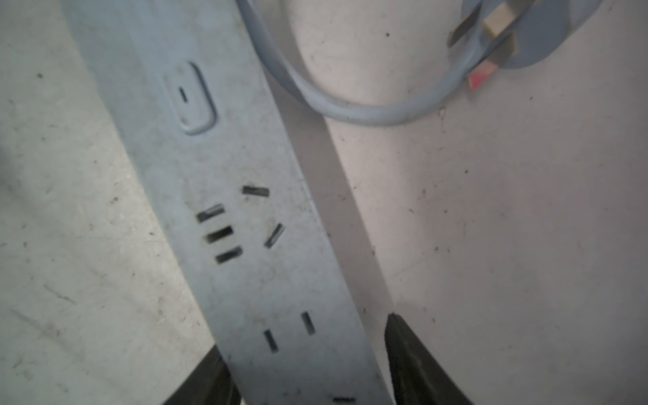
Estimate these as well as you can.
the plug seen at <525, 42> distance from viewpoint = 85 millimeters
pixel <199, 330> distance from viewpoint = 90 millimeters
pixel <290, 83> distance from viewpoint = 81 millimeters
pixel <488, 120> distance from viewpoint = 90 millimeters
